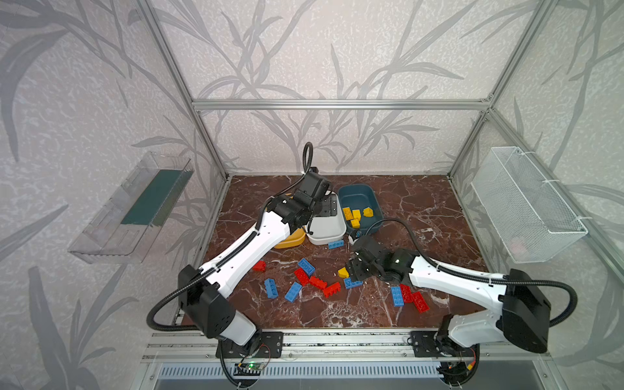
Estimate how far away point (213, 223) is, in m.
1.07
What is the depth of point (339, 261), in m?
0.93
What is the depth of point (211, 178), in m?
1.17
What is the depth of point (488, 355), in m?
0.73
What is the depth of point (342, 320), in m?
0.80
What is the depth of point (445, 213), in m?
1.08
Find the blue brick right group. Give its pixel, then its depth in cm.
(397, 294), 83.9 cm
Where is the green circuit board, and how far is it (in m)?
(253, 368), 0.712 m
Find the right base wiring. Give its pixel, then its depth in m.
(460, 371), 0.717 m
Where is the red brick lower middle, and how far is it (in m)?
(331, 290), 0.839 m
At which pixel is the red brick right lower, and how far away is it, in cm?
(421, 305), 81.3 cm
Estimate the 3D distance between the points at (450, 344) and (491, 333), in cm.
17.5
